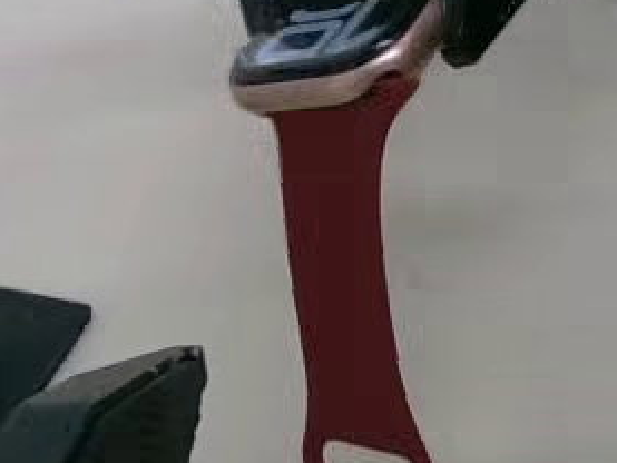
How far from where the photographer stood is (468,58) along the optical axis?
5.17 inches

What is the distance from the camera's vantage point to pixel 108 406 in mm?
79

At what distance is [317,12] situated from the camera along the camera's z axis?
0.491ft

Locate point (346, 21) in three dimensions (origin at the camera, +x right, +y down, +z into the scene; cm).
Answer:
(0.6, -3.3, 14.1)

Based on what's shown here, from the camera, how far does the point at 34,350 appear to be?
0.247m

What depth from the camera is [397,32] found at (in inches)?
5.11

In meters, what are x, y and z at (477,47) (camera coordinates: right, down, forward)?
(0.025, -0.027, 0.130)

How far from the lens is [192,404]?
0.100m

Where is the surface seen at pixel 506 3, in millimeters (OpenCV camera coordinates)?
(29, -34, 129)

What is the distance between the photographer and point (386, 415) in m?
0.147

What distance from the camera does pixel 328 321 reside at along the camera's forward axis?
14.4 cm

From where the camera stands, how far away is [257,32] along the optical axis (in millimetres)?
153
